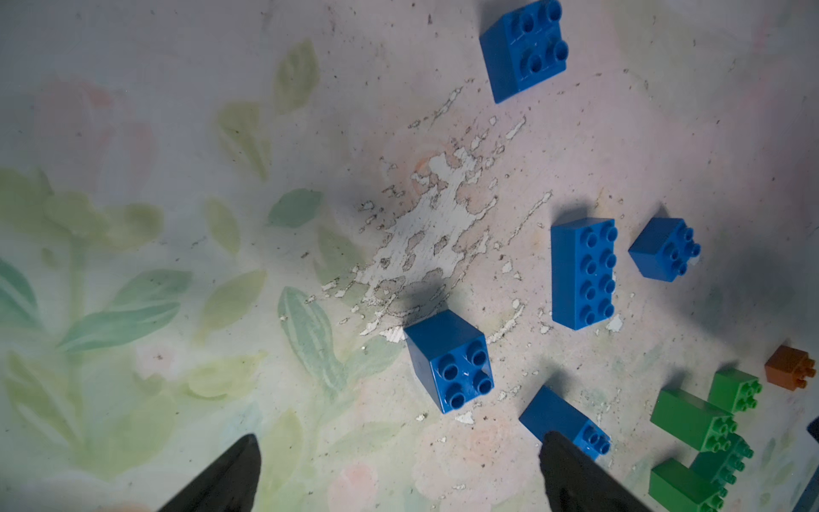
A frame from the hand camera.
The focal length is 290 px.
Would a robot that believes the blue square lego brick near <448, 345> is further right than the small blue brick near <663, 248> in this view be mistaken? yes
If the gripper sweeps from the far left of the camera view to the far right, does it pass the small blue brick near <663, 248> after or before passing its current position? after
Trimming the image upward from its lower edge, which of the small blue brick near <663, 248> or the blue square lego brick near <448, 345> is the last to be trimmed off? the small blue brick
